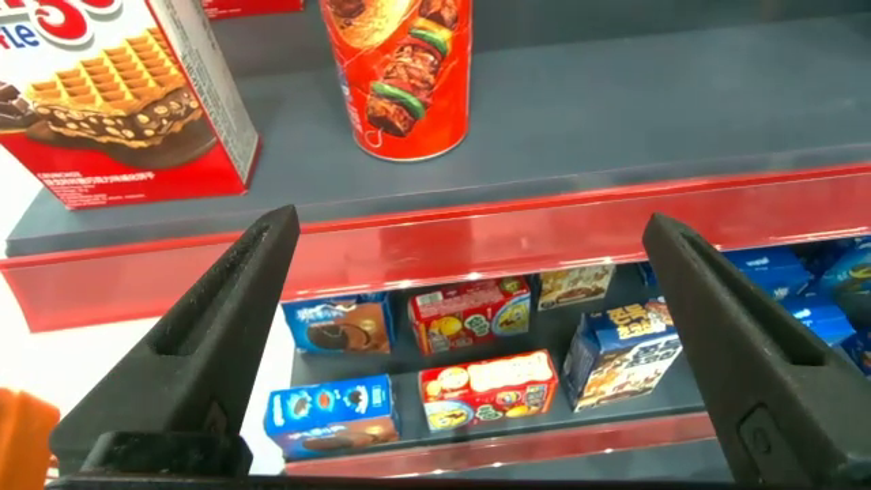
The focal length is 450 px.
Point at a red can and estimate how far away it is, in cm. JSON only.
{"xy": [400, 38], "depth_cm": 18.2}
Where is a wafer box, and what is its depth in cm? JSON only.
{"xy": [128, 128], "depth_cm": 18.8}
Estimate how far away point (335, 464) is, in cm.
50.8
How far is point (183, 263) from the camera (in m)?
0.210
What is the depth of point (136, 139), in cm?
19.3
